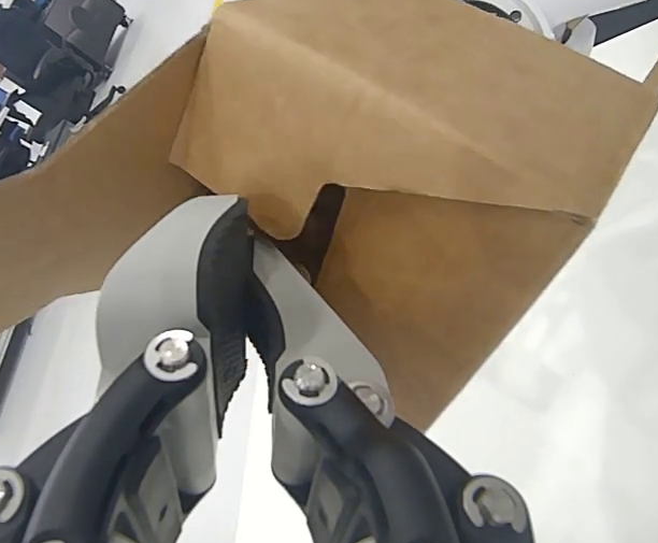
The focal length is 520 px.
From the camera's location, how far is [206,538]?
4.750 ft

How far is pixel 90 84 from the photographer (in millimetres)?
3627

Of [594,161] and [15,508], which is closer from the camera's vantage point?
[15,508]

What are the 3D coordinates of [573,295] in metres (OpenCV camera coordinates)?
(0.202, 0.019, 0.465)

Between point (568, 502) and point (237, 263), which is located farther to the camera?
point (568, 502)

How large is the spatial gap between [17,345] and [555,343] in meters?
3.187

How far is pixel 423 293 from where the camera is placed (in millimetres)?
122

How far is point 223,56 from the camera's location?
0.379ft

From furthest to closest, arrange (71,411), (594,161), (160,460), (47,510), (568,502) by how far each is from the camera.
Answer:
1. (71,411)
2. (568,502)
3. (594,161)
4. (160,460)
5. (47,510)

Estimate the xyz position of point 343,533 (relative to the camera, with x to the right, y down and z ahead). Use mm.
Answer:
(2, 41, 83)

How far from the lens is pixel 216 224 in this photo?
0.108 metres

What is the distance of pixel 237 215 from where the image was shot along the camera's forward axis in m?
0.113

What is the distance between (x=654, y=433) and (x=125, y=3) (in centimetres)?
553.4

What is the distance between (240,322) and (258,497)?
51.9cm

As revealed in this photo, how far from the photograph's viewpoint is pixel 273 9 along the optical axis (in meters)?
0.116

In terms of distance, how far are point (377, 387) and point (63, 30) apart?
15.096ft

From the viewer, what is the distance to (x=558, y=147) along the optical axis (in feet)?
0.351

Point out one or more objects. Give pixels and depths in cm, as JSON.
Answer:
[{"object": "carton", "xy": [411, 125], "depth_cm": 10.4}]
